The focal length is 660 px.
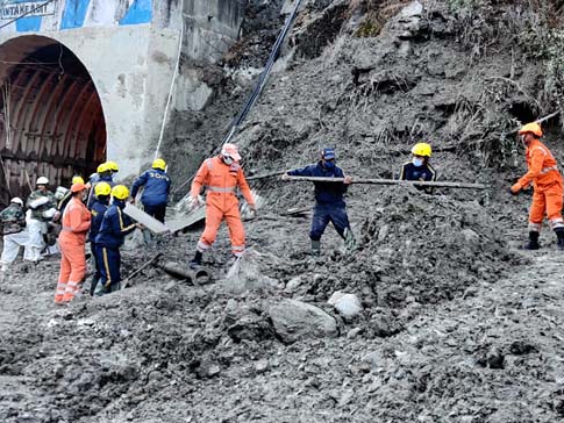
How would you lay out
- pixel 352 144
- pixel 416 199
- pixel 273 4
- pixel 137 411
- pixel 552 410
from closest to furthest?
pixel 552 410, pixel 137 411, pixel 416 199, pixel 352 144, pixel 273 4

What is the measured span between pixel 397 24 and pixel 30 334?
7.45 metres

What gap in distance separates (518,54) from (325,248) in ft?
14.3

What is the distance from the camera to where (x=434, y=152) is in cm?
938

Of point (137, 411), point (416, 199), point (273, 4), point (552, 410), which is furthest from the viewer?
point (273, 4)

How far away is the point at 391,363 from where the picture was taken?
13.8 ft

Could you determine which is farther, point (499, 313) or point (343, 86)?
point (343, 86)

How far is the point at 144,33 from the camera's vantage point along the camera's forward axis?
446 inches

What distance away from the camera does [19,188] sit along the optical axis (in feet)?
49.0

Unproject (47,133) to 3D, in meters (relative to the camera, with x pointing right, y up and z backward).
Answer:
(-5.34, 1.79, -15.35)

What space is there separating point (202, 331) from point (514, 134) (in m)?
5.68

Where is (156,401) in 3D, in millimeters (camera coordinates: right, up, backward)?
(-860, -1306, -4588)

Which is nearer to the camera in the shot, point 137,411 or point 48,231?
point 137,411

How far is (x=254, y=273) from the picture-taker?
630 cm

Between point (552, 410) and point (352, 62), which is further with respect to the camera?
point (352, 62)

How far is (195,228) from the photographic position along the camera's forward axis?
33.0ft

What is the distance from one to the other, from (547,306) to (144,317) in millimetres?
3436

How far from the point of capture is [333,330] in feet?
16.4

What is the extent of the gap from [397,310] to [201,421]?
193 cm

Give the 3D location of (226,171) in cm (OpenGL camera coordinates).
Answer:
(-63, 46, -757)

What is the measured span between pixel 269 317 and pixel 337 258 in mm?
1601

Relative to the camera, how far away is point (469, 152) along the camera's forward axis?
360 inches

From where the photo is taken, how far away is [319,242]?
7.51 meters
